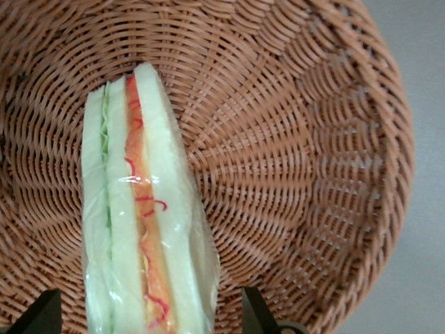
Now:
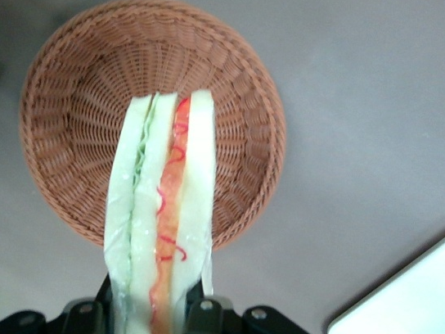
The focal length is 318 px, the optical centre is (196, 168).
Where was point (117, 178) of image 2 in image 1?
moved
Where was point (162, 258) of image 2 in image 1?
moved
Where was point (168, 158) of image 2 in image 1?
moved
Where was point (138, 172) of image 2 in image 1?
moved
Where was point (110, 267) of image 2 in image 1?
moved
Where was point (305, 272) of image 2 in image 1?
out of view
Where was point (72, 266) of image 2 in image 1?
out of view
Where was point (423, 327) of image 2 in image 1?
out of view
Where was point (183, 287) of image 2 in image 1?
moved
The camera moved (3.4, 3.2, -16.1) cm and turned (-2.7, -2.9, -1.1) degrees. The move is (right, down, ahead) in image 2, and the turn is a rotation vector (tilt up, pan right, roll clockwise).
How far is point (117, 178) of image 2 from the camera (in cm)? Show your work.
Match in image 1: it moved, so can't triangulate
Depth by eye ≈ 14.3 cm
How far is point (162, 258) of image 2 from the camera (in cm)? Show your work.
Match in image 1: it moved, so can't triangulate
Depth by eye ≈ 12.8 cm
